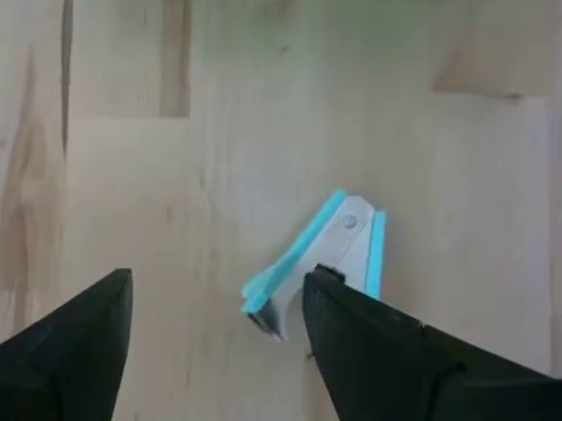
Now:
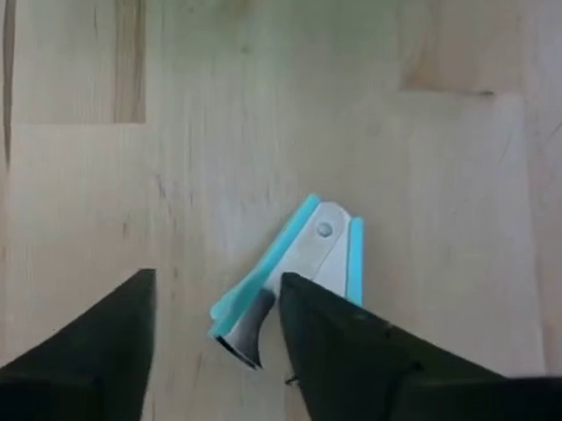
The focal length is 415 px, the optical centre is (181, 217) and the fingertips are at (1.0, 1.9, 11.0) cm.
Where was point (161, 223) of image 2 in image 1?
[201, 210]
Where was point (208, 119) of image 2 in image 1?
[243, 115]
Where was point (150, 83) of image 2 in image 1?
[194, 79]
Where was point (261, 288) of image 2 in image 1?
[289, 271]
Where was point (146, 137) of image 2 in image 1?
[189, 130]
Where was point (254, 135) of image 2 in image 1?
[285, 131]
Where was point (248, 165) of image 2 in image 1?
[278, 158]
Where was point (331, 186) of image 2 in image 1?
[355, 180]
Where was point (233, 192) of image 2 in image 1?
[266, 183]
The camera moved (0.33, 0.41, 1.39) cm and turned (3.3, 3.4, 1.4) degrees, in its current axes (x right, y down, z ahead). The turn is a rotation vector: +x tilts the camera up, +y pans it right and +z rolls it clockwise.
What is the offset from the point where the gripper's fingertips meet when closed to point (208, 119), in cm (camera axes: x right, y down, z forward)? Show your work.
Same point in image 1: (243, 115)
Lens distortion: small
Corrected for the turn = (243, 115) rotated by (-3.3, -3.4, -1.4) degrees = (215, 139)
Parallax in y = 139 - 119 = 20 px
Pixels from centre = 139 - 217 = -78 px
Depth = (focal length * move down - pixels from centre * move ahead) / parallax = (415 * 0.41 - (-78) * 1.39) / 20 = (170.15 - (-108.42)) / 20 = 278.57 / 20 = 13.9 cm
Right of the camera = (x - centre x) * depth / focal length = (208 - 181) * 13.9 / 415 = 0.9 cm
Down from the camera = (y - centre y) * depth / focal length = (119 - 217) * 13.9 / 415 = -3.3 cm
From the fingertips = (right, down, depth) - fingertips = (0.9, -3.3, 13.9) - (1.0, 1.9, 11.0) = (-0.1, -5.2, 2.9) cm
Is that point where the fingertips would close? no
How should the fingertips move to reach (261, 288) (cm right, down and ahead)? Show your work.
Same point in image 1: (289, 271)
Lens distortion: small
Corrected for the turn = (289, 271) rotated by (-3.3, -3.4, -1.4) degrees = (265, 292)
Parallax in x = 265 - 261 = 4 px, too small to triangulate
Estimated depth ≈ 12.3 cm
Right of the camera = (x - centre x) * depth / focal length = (261 - 181) * 12.3 / 415 = 2.4 cm
Down from the camera = (y - centre y) * depth / focal length = (288 - 217) * 12.3 / 415 = 2.1 cm
From the fingertips = (right, down, depth) - fingertips = (2.4, 2.1, 12.3) - (1.0, 1.9, 11.0) = (1.4, 0.2, 1.3) cm
Is that point where the fingertips would close? maybe
